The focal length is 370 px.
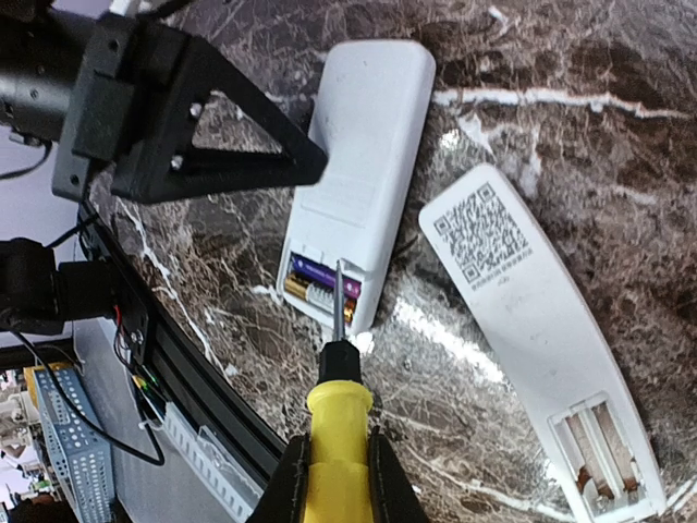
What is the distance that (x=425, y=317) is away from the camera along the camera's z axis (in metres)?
0.16

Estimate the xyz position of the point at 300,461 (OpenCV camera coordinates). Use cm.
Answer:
(-0.9, 4.5, 7.6)

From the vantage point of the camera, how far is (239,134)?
22.5 cm

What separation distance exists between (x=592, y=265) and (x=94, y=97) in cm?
17.6

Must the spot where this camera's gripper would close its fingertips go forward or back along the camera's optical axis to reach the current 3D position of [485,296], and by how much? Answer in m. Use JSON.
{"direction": "forward", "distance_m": 0.026}

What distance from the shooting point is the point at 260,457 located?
0.23 metres

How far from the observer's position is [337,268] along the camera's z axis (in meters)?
0.16

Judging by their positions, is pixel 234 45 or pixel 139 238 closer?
pixel 234 45

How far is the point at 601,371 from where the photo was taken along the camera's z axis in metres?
0.10

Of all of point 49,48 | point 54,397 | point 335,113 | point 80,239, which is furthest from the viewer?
point 54,397

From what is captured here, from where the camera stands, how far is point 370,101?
0.15 m

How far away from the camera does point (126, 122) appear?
0.10 m

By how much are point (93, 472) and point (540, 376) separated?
0.64 meters

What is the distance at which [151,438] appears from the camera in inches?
12.85

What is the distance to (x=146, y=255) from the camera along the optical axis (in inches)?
12.41

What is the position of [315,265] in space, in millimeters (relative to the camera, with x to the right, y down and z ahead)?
(-11, 1, 171)

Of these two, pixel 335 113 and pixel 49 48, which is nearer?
pixel 49 48

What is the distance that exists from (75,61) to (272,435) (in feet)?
0.75

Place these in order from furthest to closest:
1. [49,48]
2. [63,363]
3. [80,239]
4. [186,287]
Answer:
1. [63,363]
2. [80,239]
3. [186,287]
4. [49,48]

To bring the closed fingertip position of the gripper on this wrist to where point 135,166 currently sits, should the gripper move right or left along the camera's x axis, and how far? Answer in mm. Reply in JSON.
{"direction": "left", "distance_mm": 76}

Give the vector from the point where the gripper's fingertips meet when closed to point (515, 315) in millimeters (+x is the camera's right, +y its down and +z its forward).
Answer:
(58, -34, 20)

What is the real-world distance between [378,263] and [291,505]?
108mm

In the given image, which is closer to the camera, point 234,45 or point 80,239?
point 234,45

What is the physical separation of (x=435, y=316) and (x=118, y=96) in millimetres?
144

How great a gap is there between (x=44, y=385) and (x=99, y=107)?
0.62 meters

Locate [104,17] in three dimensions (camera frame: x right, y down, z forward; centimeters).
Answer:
(-7.1, -7.4, 8.0)

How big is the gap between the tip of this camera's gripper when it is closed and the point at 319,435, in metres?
0.01
